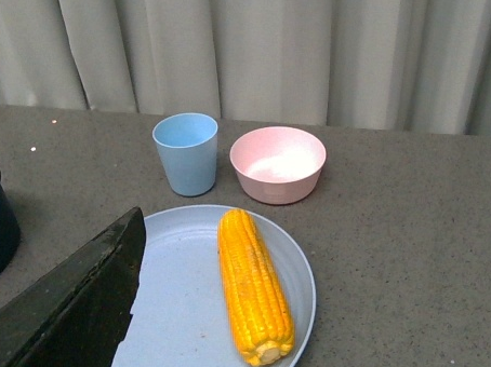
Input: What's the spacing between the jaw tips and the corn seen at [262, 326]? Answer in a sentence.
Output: The gap from the gripper tips to the corn seen at [262, 326] is around 10.6 inches.
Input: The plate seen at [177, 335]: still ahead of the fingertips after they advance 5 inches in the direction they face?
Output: yes
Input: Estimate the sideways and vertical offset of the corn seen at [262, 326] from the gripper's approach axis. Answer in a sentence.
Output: To center the corn seen at [262, 326] on the tool axis, the gripper moves 0.8 inches left and 9.2 inches down.
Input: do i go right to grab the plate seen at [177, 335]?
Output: no
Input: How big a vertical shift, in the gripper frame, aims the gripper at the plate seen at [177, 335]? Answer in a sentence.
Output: The tool-frame vertical offset from the gripper line to the plate seen at [177, 335] comes out to 11.0 inches down.
